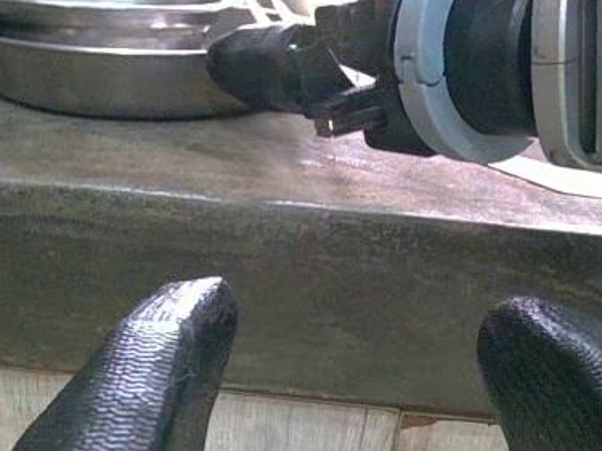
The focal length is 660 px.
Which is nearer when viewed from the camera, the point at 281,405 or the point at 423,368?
the point at 423,368

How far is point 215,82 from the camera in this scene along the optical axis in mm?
282

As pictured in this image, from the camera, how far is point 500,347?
9.6 cm

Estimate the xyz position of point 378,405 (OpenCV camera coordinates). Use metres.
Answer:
(0.030, 0.069, 0.248)

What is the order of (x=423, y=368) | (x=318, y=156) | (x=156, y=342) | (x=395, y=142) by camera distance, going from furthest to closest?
1. (x=318, y=156)
2. (x=423, y=368)
3. (x=395, y=142)
4. (x=156, y=342)

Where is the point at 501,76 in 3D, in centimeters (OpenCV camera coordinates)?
(5.0, -3.7, 16.0)

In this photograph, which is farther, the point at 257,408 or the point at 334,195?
the point at 257,408

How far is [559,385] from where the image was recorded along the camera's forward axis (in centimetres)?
7.7

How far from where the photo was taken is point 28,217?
0.219 meters

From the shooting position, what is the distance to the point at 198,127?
287mm

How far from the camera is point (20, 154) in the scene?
24.0 centimetres

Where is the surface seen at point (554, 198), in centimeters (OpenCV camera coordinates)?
(9.3, -1.0, 23.6)

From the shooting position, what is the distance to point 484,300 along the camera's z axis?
22.0 centimetres

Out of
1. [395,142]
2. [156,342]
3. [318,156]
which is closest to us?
[156,342]

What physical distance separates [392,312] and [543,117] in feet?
0.302

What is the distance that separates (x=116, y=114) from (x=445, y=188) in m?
0.144

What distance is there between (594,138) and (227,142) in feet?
0.505

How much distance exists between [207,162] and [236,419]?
11.0 centimetres

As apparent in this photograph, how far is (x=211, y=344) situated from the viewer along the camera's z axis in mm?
87

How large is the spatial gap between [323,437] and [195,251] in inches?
4.33

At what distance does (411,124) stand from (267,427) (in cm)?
15.1

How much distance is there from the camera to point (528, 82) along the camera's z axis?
157 millimetres
